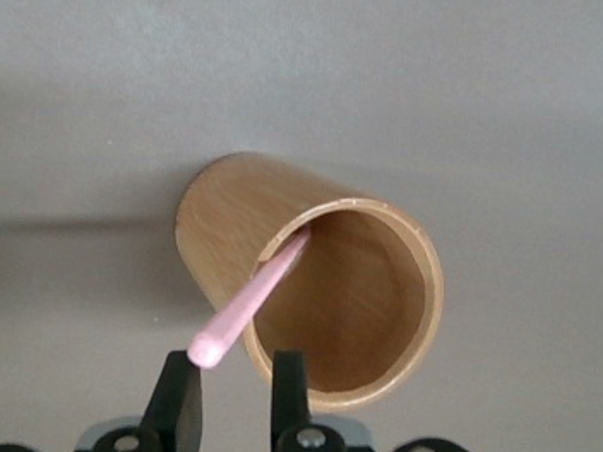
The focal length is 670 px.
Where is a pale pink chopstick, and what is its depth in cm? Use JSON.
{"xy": [213, 341], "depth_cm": 15.5}
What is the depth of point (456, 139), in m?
0.390
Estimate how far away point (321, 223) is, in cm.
32.8
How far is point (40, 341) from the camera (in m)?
0.330
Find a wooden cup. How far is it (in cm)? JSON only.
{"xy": [357, 305], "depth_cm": 29.1}
